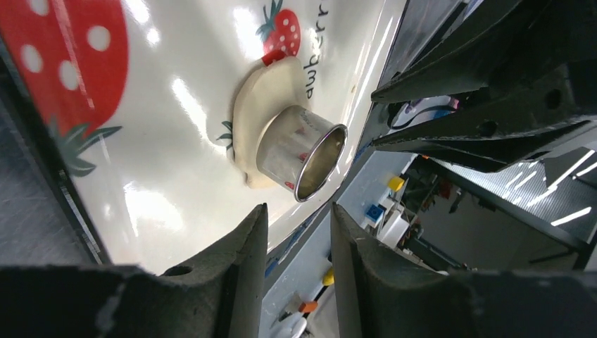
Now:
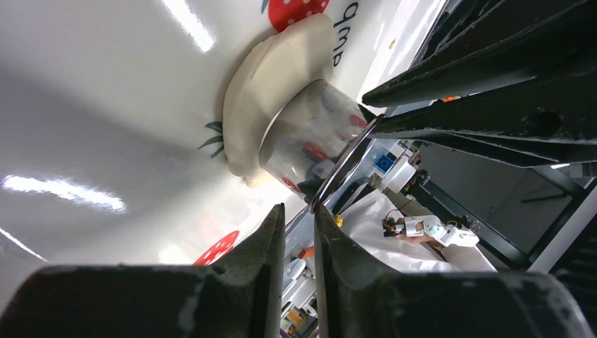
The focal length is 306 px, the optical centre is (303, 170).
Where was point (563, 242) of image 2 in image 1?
hidden
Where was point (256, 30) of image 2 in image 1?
[254, 62]
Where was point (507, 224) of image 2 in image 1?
hidden
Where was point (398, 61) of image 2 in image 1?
[363, 105]
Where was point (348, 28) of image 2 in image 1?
[314, 71]
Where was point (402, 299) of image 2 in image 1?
on the gripper
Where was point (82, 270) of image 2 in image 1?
on the gripper
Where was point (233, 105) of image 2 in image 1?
[239, 108]
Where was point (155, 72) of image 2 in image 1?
[198, 78]
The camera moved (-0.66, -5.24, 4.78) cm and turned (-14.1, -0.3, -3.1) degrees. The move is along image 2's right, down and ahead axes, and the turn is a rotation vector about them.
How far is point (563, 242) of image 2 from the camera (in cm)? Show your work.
In image 1: hidden, so can't triangulate
Depth ≈ 298.1 cm
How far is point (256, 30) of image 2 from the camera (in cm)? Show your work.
In image 1: (254, 62)
Lens distortion: small
With the camera's turn undone = (254, 62) rotated by (14.1, 0.3, 3.1) degrees = (258, -36)
Parallax in y = -36 − 30 = -66 px
Pixels from centre = -36 − 170 = -206 px
Depth = (focal length × move down − pixels from centre × move ahead) ÷ parallax = (306 × (-5.24) − (-206) × 4.78) ÷ (-66) = (-1603.44 − (-984.68)) ÷ (-66) = -618.76 ÷ (-66) = 9.4 cm
